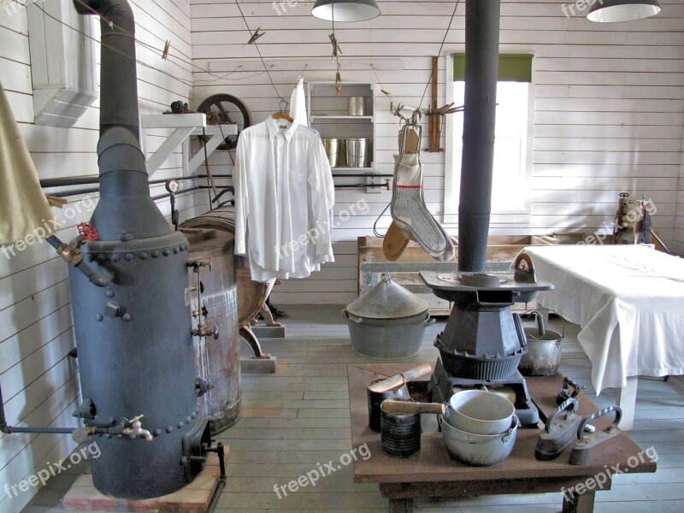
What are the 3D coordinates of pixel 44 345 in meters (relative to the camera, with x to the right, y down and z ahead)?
(-1.41, 0.42, 2.51)

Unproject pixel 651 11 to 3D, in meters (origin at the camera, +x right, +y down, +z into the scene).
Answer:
(2.00, -1.58, 3.41)

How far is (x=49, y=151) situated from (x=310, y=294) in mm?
3250

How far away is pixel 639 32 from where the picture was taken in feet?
16.7

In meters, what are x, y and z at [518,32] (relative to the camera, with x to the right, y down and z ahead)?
(1.69, -2.15, 5.06)

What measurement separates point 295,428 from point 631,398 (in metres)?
1.83

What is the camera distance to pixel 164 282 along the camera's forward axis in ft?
7.03

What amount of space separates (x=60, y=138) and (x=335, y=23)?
3204 millimetres

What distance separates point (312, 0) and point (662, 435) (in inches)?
176

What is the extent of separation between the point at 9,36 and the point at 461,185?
2.08 m

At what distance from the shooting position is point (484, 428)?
191 cm

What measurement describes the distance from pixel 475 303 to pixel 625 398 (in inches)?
48.8

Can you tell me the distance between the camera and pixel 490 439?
190 cm

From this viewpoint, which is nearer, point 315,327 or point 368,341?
point 368,341

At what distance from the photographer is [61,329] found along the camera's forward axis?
2672mm

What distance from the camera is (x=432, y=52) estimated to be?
16.6ft

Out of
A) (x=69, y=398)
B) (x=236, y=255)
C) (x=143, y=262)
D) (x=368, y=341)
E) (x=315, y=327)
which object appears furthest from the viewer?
(x=315, y=327)

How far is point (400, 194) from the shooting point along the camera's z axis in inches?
132

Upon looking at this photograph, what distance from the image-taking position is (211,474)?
242 centimetres

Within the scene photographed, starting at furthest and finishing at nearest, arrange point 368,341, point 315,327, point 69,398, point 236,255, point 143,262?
point 315,327 → point 368,341 → point 236,255 → point 69,398 → point 143,262

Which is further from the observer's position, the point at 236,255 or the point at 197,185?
the point at 197,185

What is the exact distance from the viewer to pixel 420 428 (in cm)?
203

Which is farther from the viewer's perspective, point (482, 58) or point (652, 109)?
point (652, 109)
